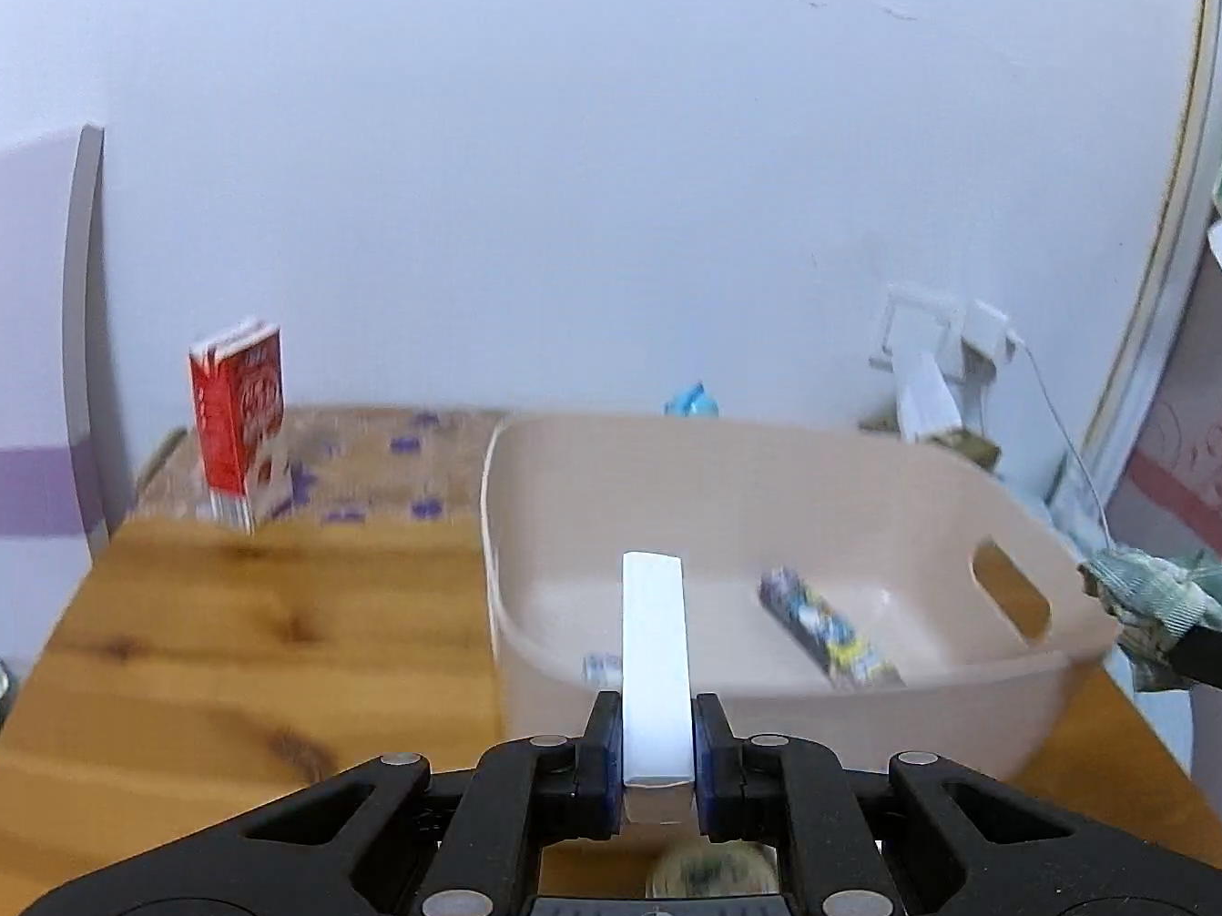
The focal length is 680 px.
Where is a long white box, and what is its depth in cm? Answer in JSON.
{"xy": [654, 643], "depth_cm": 14.7}
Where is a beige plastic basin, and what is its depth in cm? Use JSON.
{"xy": [952, 707], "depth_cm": 23.2}
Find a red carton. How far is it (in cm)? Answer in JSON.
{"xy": [238, 424], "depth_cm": 36.1}
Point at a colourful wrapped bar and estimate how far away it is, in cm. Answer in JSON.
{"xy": [829, 629], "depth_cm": 38.0}
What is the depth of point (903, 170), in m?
0.556
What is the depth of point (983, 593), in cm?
38.3
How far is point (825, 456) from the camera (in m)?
0.400
